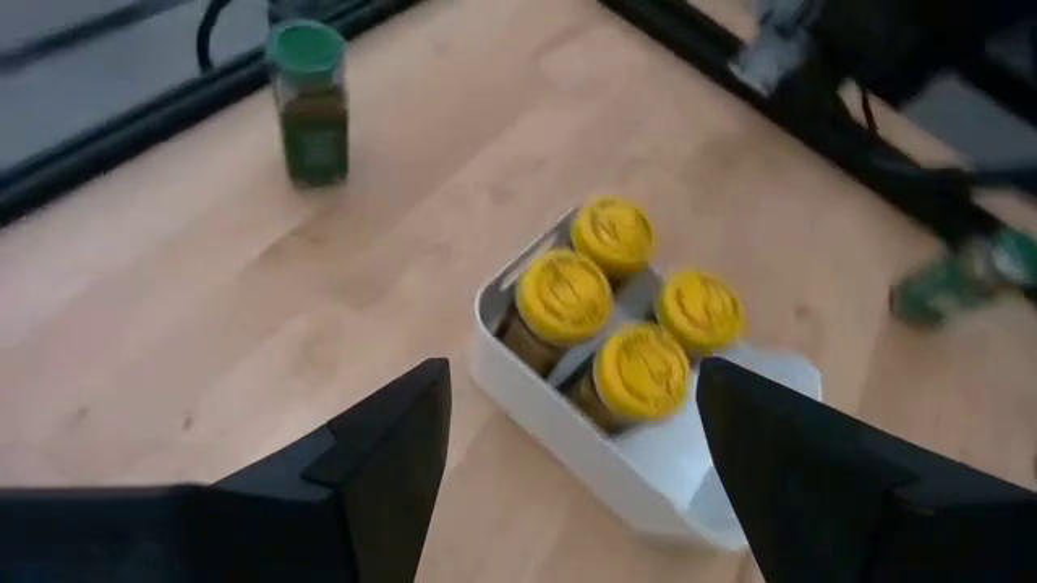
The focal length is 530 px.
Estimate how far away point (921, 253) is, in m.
0.540
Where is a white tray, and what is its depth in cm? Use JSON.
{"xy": [657, 502], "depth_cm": 27.3}
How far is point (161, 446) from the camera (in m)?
0.283
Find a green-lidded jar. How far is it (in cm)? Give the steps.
Location: (308, 42)
Edges: (277, 104), (346, 101)
Apparent size = √((346 - 277)² + (104 - 101)²) = 69 px
Physical size ≈ 4.0 cm
Distance from the camera = focal length · physical size / apparent size = 530 · 4.0 / 69 = 30.7 cm
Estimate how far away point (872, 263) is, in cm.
51.4
